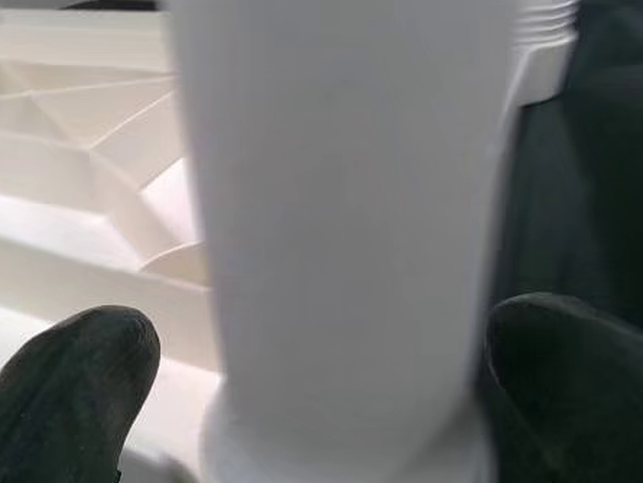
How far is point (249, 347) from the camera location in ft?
0.270

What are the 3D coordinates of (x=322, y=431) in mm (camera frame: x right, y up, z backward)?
(0, -27, -81)

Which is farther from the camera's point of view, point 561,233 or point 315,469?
point 561,233

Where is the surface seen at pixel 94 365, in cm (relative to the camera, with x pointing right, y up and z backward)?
(-2.9, -1.6, -7.3)

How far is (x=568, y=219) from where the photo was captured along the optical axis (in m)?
0.253

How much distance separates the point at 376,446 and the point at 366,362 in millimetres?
14

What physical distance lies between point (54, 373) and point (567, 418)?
0.067 metres

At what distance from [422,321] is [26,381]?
5.0 cm

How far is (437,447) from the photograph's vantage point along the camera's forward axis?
87 millimetres

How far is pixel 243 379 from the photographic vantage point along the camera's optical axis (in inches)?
3.36

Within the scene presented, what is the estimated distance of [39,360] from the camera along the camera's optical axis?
0.068 metres

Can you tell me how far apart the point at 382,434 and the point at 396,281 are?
2.4 cm

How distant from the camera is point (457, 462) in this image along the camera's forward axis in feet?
0.293

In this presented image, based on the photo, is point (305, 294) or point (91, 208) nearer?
point (305, 294)

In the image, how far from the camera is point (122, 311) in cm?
8.5

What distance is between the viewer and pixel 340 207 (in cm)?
6.6

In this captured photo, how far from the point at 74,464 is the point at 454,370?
5.3 cm

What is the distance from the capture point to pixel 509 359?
0.085 metres

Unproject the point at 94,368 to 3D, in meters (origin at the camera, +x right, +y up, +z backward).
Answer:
(-0.029, -0.016, -0.073)

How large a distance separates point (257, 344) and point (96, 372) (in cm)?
2.2

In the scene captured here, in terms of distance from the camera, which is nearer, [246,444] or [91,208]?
[246,444]
